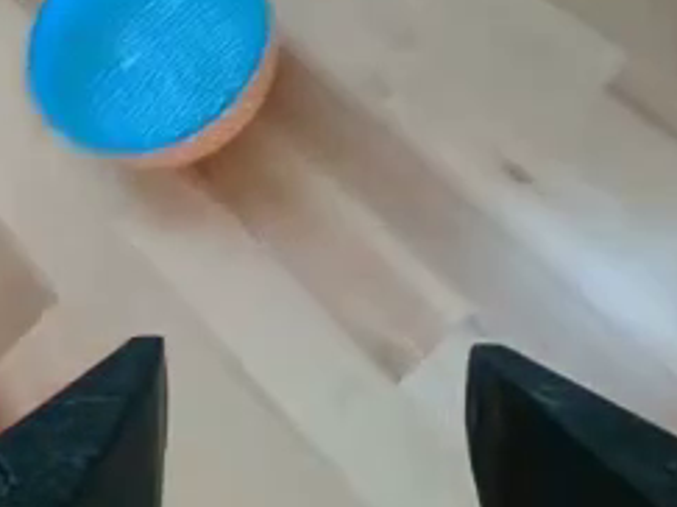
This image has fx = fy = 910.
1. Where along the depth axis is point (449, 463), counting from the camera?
38.0 cm
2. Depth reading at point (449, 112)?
42.5 cm
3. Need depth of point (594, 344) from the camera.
38.4 cm
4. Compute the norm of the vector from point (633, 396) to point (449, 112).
14.8 cm
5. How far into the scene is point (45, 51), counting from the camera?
41.7 cm
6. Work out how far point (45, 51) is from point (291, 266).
15.7 cm
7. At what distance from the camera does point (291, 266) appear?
41.8 cm
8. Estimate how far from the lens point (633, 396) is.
37.5 cm
